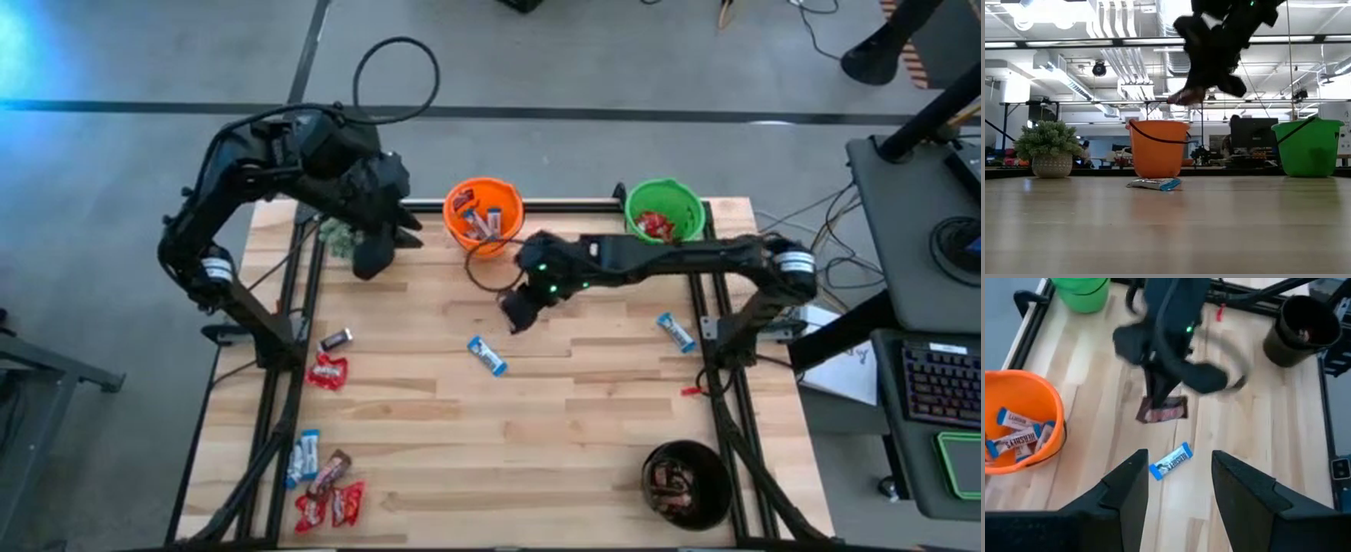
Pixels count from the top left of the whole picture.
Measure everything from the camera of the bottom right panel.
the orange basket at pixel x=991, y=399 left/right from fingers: 11.8in left
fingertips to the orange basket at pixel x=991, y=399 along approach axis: 12.1in
